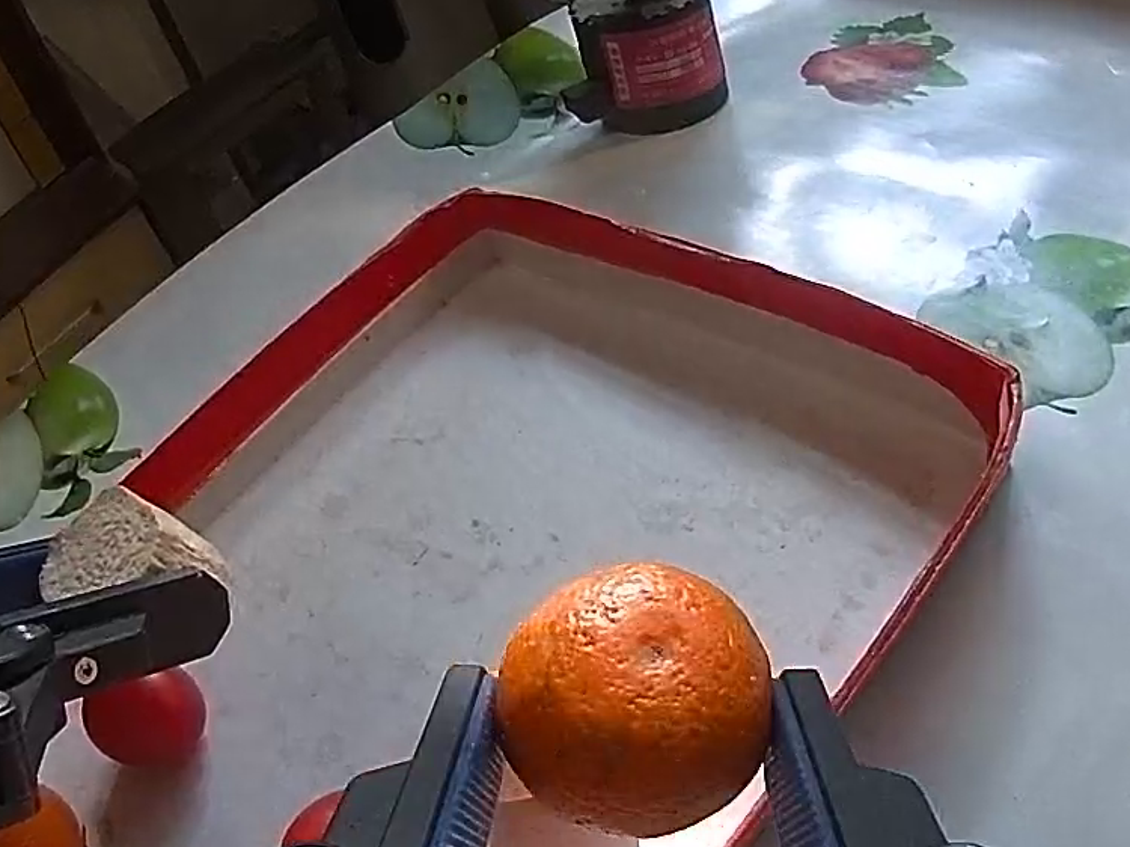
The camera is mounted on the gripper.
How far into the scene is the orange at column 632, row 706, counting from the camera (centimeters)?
10.6 cm

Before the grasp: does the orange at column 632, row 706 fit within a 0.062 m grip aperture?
yes

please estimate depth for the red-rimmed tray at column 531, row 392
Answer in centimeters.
27.7 cm

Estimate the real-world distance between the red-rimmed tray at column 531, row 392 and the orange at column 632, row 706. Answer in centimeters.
18.0 cm

